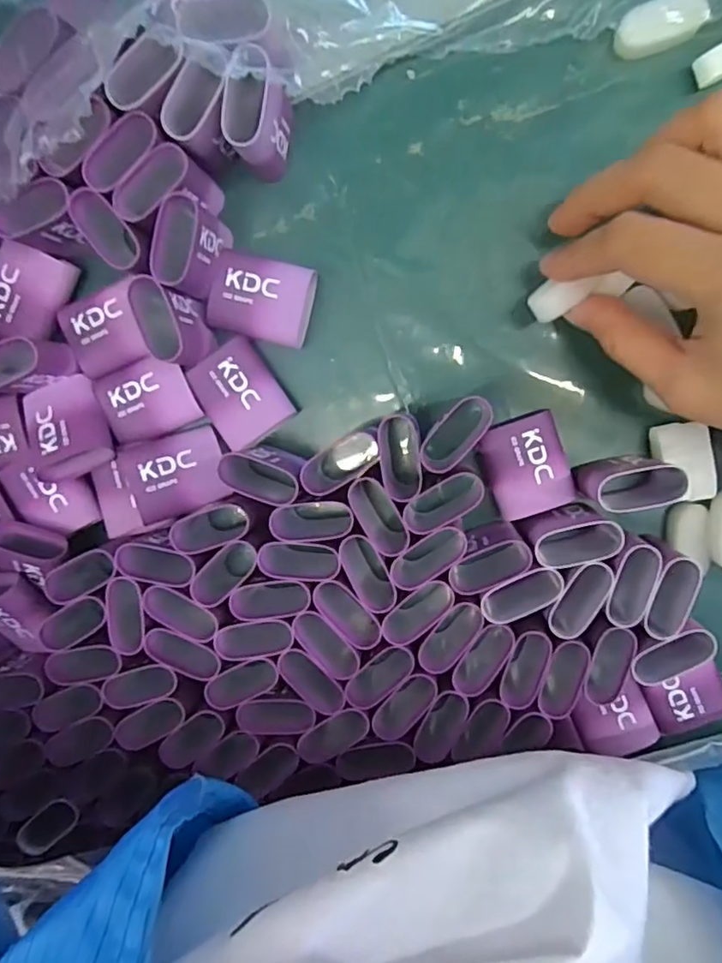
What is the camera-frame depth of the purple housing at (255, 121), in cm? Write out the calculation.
Edges: (263, 48), (255, 175)
True size parallel to the image plane ≈ 5.1 cm
Apparent size = √((263 - 255)² + (175 - 48)²) = 127 px
Focal length ≈ 590 px
Distance = focal length × true size / apparent size = 590 × 5.1 / 127 = 23.7 cm
